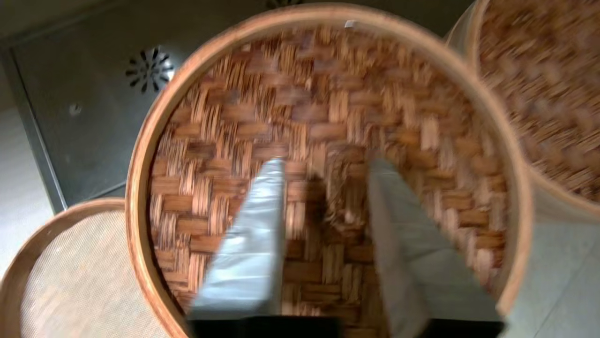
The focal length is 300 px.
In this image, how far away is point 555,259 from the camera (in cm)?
39.6

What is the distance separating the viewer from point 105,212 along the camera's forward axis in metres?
0.429

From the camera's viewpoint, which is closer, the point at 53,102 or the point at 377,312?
the point at 377,312

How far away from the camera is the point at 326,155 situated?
0.215 m

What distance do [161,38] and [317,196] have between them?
1.426 feet

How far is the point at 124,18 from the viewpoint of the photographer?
0.497 m

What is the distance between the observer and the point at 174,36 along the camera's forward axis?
487 mm

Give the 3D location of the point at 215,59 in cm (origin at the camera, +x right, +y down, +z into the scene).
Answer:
(-6.5, -8.4, 22.8)

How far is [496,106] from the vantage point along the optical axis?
0.706 feet

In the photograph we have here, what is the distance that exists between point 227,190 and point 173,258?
0.197ft

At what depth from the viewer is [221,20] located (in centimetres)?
48.7

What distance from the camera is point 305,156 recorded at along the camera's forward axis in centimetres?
21.5

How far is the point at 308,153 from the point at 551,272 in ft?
1.313

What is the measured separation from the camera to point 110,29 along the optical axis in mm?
492

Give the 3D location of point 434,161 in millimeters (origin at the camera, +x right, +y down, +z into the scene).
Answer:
(95, -6, 214)

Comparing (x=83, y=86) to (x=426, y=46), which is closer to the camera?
(x=426, y=46)

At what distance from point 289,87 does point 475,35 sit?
18.0cm

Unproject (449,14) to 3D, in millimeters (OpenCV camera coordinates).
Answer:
(233, -245, 470)

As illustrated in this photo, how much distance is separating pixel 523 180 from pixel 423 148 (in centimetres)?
7.0

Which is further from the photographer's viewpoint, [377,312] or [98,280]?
[98,280]

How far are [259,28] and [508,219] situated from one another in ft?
0.741
